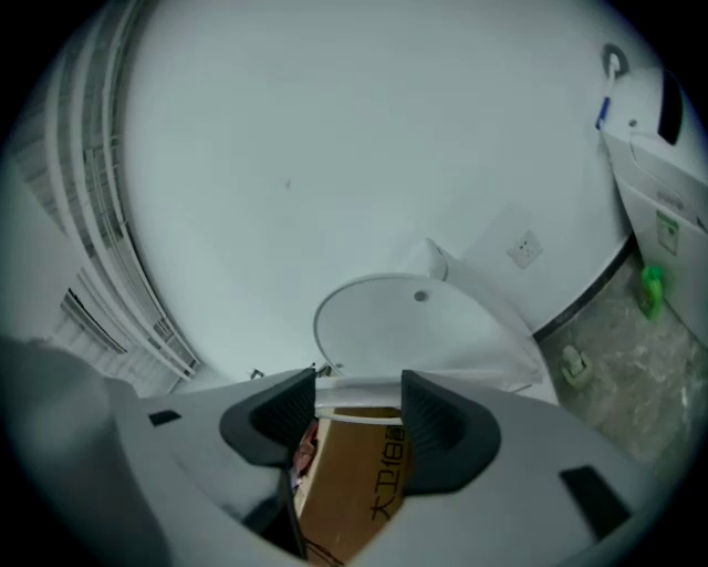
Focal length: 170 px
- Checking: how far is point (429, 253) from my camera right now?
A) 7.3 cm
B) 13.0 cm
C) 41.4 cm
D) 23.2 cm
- D)
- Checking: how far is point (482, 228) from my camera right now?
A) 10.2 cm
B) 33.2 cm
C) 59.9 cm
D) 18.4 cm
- B)
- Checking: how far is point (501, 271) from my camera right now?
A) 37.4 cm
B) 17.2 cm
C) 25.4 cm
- A)
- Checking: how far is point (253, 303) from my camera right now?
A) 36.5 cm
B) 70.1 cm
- B)
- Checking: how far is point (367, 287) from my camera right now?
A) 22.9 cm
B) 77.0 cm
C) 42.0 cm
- A)
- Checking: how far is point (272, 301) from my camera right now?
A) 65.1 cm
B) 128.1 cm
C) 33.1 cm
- A)
